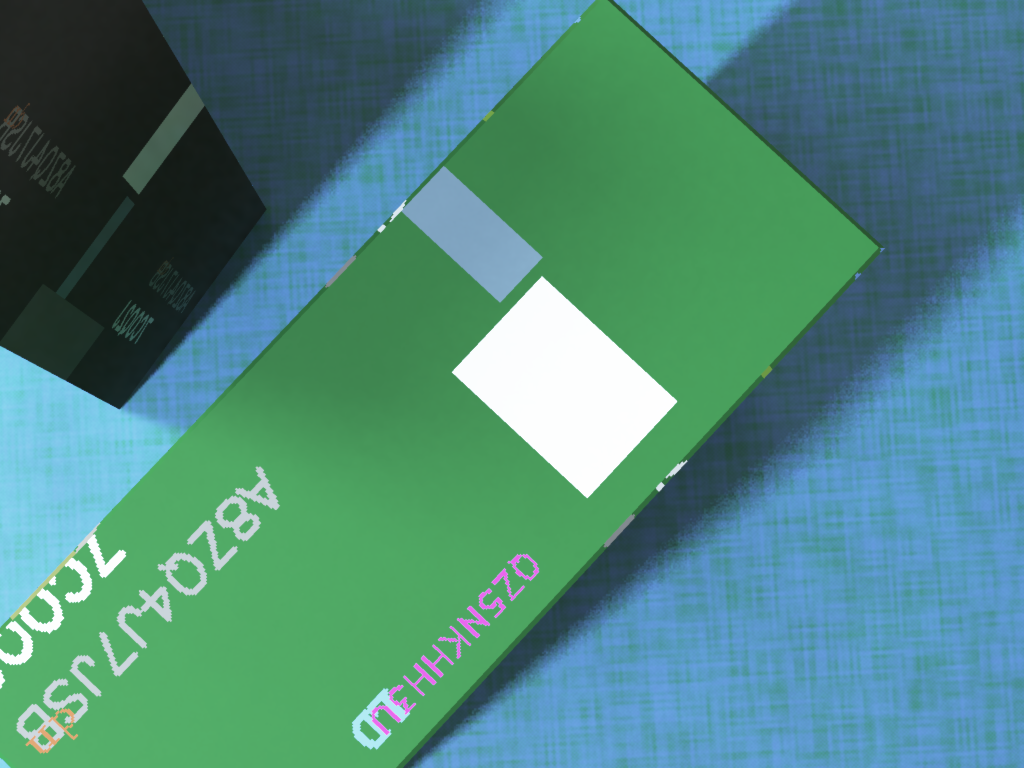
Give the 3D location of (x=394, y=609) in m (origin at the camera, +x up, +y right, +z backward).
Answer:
(-0.036, -0.019, -0.385)

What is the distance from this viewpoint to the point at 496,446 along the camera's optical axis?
388mm

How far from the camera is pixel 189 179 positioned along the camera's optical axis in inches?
20.24

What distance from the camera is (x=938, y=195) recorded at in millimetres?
610

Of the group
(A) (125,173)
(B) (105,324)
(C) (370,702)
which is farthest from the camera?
(B) (105,324)

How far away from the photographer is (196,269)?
1.900 feet

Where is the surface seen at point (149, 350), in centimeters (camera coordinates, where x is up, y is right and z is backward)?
(0.8, -8.8, -59.0)

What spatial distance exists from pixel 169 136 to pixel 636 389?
13.3cm

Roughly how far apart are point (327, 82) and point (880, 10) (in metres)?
0.141

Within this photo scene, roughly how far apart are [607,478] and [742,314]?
34mm

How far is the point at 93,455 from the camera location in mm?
604

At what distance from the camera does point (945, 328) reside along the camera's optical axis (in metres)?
0.607

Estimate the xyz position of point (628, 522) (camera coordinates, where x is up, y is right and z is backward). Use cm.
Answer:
(-2.2, 1.9, -38.7)

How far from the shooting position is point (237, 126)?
0.612 m

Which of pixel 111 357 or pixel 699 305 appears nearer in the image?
pixel 699 305

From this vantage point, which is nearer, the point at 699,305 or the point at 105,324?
the point at 699,305

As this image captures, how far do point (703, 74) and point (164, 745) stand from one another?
286 mm

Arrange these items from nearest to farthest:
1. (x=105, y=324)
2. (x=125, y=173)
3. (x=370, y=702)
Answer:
1. (x=370, y=702)
2. (x=125, y=173)
3. (x=105, y=324)

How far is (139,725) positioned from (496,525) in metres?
0.065

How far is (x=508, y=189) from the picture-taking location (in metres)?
0.392

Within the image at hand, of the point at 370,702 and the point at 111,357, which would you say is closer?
the point at 370,702

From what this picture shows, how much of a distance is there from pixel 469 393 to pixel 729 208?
5.1 cm

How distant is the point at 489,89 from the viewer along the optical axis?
61.3cm
